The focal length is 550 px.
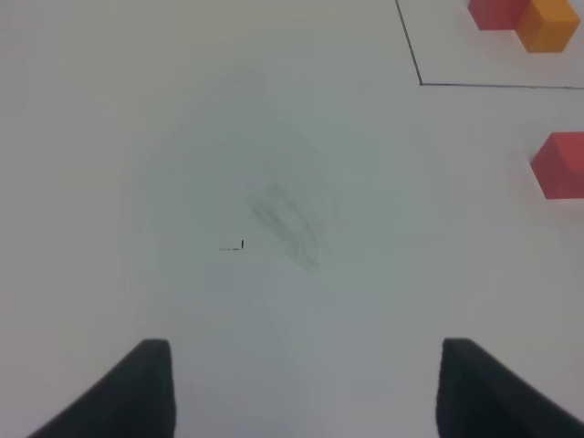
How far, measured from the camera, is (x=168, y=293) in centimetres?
39.7

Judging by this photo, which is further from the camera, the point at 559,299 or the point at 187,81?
the point at 187,81

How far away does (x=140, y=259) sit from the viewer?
0.41m

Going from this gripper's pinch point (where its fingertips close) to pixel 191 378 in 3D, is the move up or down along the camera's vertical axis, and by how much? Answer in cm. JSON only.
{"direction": "down", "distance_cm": 7.1}

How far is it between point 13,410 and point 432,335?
0.907 ft

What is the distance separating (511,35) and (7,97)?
51.7cm

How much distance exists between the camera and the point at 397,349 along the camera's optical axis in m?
0.39

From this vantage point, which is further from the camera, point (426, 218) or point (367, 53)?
point (367, 53)

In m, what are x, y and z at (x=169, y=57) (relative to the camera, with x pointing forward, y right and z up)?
(0.547, -0.125, 0.162)

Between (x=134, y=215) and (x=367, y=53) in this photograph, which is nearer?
(x=134, y=215)

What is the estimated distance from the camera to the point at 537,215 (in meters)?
0.47

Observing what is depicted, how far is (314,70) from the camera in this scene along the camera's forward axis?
555 millimetres

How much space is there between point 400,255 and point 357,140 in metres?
0.12

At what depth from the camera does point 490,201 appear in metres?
0.47

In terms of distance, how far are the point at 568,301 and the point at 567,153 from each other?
12.3 centimetres

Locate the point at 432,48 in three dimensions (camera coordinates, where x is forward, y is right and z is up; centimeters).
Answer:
(59.1, 14.3, 18.4)

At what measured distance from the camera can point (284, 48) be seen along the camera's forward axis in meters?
0.57

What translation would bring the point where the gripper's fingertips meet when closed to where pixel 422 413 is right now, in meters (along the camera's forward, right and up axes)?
(0.237, 0.078, -0.094)

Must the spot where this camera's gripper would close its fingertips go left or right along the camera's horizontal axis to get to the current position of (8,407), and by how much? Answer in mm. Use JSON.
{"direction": "left", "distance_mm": 181}

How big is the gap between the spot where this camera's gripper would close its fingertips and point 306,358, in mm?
260

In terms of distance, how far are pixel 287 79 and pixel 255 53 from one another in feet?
0.16

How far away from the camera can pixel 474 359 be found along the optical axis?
11.9 centimetres

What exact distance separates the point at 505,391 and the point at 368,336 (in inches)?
11.32

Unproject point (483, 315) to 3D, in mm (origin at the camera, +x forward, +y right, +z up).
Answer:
(407, 136, -68)

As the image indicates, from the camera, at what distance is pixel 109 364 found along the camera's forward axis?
10.5 centimetres
